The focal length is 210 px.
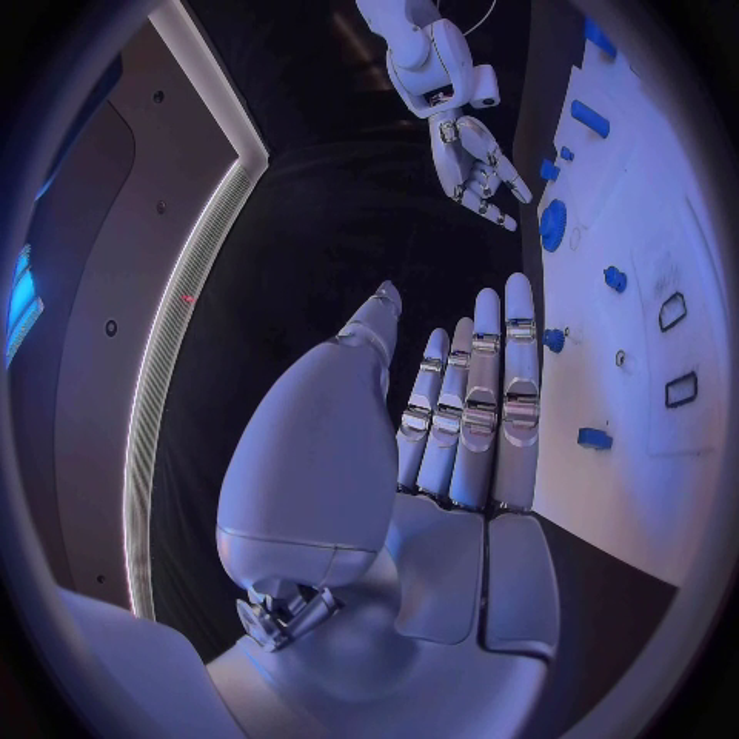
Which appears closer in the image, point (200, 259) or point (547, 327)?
point (547, 327)

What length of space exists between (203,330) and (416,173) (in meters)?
1.168

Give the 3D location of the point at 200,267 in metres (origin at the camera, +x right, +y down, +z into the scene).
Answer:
(-1.016, -0.498, 0.938)

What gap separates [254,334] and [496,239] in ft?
3.076

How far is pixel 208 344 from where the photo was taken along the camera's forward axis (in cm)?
83.2

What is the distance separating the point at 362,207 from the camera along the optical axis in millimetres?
752

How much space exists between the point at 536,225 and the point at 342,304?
57.0 cm

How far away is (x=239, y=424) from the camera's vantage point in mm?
696

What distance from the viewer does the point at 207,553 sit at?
606mm

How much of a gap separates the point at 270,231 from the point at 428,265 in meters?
0.786

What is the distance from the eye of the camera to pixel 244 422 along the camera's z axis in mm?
686

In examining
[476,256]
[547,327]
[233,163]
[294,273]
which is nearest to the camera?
[547,327]

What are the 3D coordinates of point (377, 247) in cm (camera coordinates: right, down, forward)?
(2.0, -35.3, 69.3)

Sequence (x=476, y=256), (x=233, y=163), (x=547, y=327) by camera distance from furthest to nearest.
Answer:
1. (x=233, y=163)
2. (x=476, y=256)
3. (x=547, y=327)

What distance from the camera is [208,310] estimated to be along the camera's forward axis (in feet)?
2.915

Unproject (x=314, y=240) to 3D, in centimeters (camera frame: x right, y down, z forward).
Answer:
(-23.5, -42.9, 77.9)

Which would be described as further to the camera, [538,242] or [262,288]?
[262,288]

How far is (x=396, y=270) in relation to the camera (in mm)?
656

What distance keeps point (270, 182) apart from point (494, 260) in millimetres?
1312

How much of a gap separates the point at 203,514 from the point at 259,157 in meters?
1.796

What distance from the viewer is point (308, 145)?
0.989 meters

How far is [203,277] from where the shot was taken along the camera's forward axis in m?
0.957
